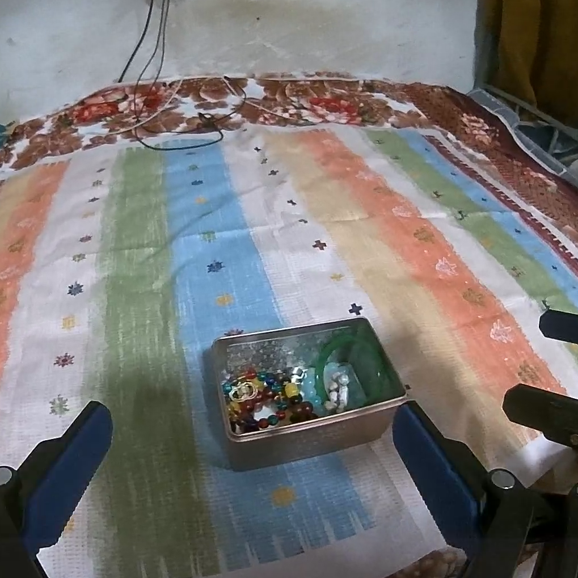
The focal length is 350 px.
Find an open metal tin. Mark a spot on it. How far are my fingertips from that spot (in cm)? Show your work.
Where the fingertips would meet: at (251, 400), depth ~ 13.1 cm
Open metal tin: at (314, 445), depth ~ 25.6 cm
Ahead = object depth - fingertip depth = 25.6 - 13.1 = 12.5 cm
Right of the fingertips ~ 4.9 cm
Down from the fingertips ~ 7.2 cm
Straight-line distance = sqrt(ahead**2 + right**2 + down**2) = sqrt(12.5**2 + 4.9**2 + 7.2**2) = 15.2 cm
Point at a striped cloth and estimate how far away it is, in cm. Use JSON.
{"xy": [144, 274], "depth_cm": 43.0}
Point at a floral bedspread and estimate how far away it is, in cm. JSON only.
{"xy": [302, 100], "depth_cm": 86.6}
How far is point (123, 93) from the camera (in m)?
0.852
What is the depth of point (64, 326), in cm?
36.6
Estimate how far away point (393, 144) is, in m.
0.761
